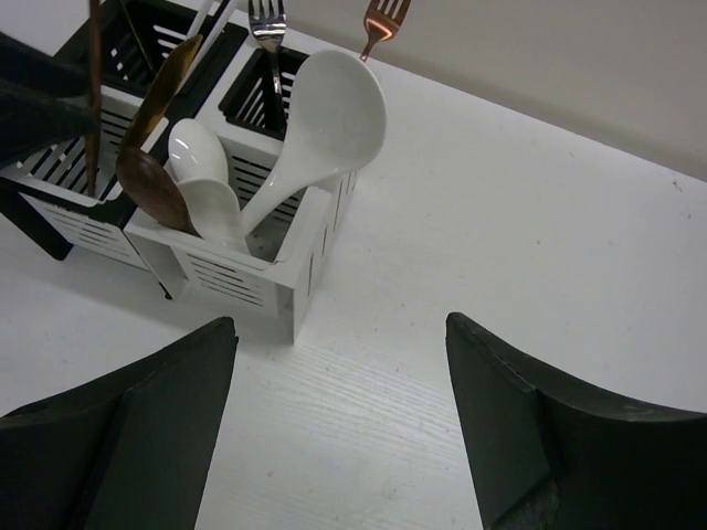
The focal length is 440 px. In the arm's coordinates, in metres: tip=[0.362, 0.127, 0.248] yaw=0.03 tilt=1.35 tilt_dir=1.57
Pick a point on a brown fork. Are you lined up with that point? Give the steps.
Brown fork: at (383, 17)
Going straight down, the gripper lands at: (309, 420)
Error right in the image ≈ 0.033 m
Error up in the image ≈ 0.246 m
Image right, in the arm's axes = (cos(yaw), sin(yaw)) = (cos(0.03), sin(0.03)) = (1.000, 0.030)
Image up, in the arm's axes = (-sin(yaw), cos(yaw)) = (-0.030, 1.000)
Move = error right × image right + error up × image up = 0.033 × (1.000, 0.030) + 0.246 × (-0.030, 1.000) = (0.026, 0.247) m
Goal = tip + move = (0.362, 0.127) + (0.026, 0.247) = (0.388, 0.374) m
Length of the move = √(0.026² + 0.247²) = 0.248 m
Lined up (within 0.02 m)? 0.248 ≥ 0.02, so no
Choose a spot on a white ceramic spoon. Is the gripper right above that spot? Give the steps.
White ceramic spoon: at (197, 157)
Going straight down, the gripper lands at: (309, 420)
Error right in the image ≈ -0.082 m
Error up in the image ≈ 0.133 m
Image right, in the arm's axes = (cos(yaw), sin(yaw)) = (cos(0.03), sin(0.03)) = (1.000, 0.030)
Image up, in the arm's axes = (-sin(yaw), cos(yaw)) = (-0.030, 1.000)
Move = error right × image right + error up × image up = -0.082 × (1.000, 0.030) + 0.133 × (-0.030, 1.000) = (-0.086, 0.131) m
Goal = tip + move = (0.362, 0.127) + (-0.086, 0.131) = (0.276, 0.258) m
Length of the move = √((-0.086)² + 0.131²) = 0.157 m
Lined up (within 0.02 m)? 0.157 ≥ 0.02, so no
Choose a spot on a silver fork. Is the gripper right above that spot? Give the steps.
Silver fork: at (268, 27)
Going straight down, the gripper lands at: (309, 420)
Error right in the image ≈ -0.048 m
Error up in the image ≈ 0.248 m
Image right, in the arm's axes = (cos(yaw), sin(yaw)) = (cos(0.03), sin(0.03)) = (1.000, 0.030)
Image up, in the arm's axes = (-sin(yaw), cos(yaw)) = (-0.030, 1.000)
Move = error right × image right + error up × image up = -0.048 × (1.000, 0.030) + 0.248 × (-0.030, 1.000) = (-0.055, 0.247) m
Goal = tip + move = (0.362, 0.127) + (-0.055, 0.247) = (0.307, 0.374) m
Length of the move = √((-0.055)² + 0.247²) = 0.253 m
Lined up (within 0.02 m)? 0.253 ≥ 0.02, so no
